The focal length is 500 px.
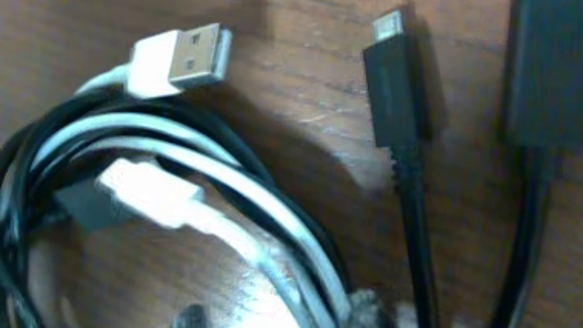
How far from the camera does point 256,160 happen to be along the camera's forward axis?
11.2cm

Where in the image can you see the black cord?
(528, 254)

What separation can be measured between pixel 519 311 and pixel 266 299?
2.16 inches

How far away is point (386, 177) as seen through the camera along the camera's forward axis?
0.359 ft

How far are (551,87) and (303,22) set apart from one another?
53 mm

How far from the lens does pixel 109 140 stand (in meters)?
0.119

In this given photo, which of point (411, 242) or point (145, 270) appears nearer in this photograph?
point (411, 242)

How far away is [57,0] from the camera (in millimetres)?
139

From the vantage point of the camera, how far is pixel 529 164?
97 millimetres

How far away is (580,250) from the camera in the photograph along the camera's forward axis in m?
0.097

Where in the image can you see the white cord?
(176, 59)

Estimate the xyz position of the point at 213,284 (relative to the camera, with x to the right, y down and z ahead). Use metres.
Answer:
(-0.020, 0.030, 0.125)

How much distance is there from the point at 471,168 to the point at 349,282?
3.5 centimetres

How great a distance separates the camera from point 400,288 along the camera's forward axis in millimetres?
109

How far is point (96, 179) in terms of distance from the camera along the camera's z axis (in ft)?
0.391

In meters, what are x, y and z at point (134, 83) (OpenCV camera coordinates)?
(-0.037, -0.019, 0.117)

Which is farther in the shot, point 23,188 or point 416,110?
point 23,188

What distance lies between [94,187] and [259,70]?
49 millimetres

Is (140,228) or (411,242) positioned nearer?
(411,242)
